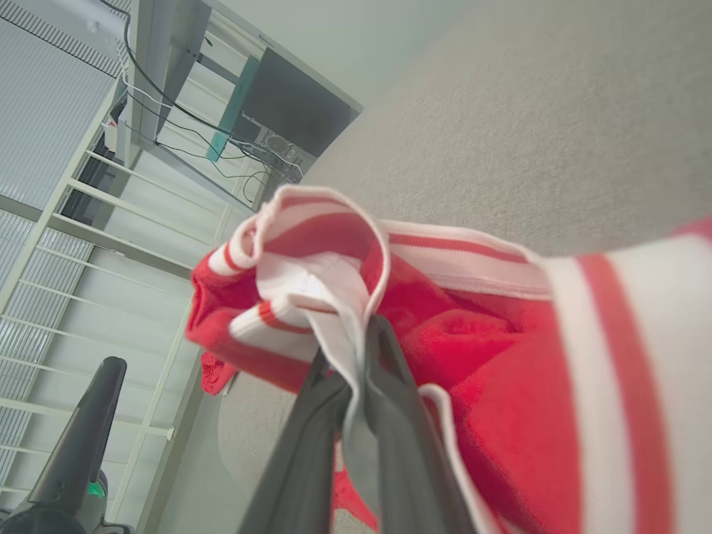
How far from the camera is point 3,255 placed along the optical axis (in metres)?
2.04

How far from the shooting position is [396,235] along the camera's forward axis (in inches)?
4.57

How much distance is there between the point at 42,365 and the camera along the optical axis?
82.18 inches

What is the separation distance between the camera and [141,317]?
237.5cm

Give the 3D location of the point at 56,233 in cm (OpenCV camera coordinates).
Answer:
(-181.2, -20.1, 217.9)

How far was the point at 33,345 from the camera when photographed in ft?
6.80

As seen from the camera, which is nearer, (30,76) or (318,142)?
(318,142)

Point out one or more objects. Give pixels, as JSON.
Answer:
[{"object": "garment", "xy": [509, 371]}]

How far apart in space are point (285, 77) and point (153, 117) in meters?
0.66

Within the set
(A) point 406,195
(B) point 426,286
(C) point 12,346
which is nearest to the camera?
(B) point 426,286

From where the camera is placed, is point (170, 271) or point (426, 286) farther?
point (170, 271)

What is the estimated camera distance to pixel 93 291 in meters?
2.26

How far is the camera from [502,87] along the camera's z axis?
0.22 metres

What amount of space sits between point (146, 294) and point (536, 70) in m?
2.68

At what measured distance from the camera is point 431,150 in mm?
255

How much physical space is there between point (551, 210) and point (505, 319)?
6.1 cm

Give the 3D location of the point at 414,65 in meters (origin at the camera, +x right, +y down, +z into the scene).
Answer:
(0.056, -0.194, 0.370)
